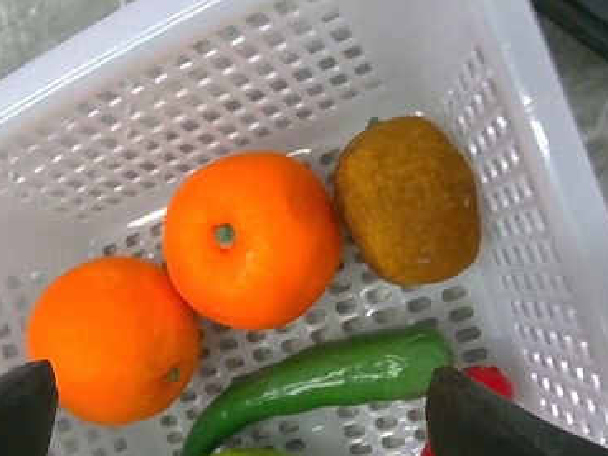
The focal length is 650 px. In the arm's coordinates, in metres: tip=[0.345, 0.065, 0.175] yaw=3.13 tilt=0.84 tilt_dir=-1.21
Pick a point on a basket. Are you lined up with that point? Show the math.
Basket: pixel (336, 22)
Where the gripper would land if lowered vertically: (380, 304)
Offset right in the picture ≈ -0.003 m
Offset up in the picture ≈ 0.105 m
Picture right, in the arm's axes = (cos(yaw), sin(yaw)) = (cos(3.13), sin(3.13)) = (-1.000, 0.012)
Picture up, in the arm's axes = (-sin(yaw), cos(yaw)) = (-0.012, -1.000)
Move = offset right · picture right + offset up · picture up = -0.003 · (-1.000, 0.012) + 0.105 · (-0.012, -1.000) = (0.002, -0.105) m
New position = tip + move = (0.345, 0.065) + (0.002, -0.105) = (0.347, -0.040) m
Length of the move = √(0.002² + (-0.105)²) = 0.105 m
Lined up (within 0.02 m)? 0.105 ≥ 0.02, so no
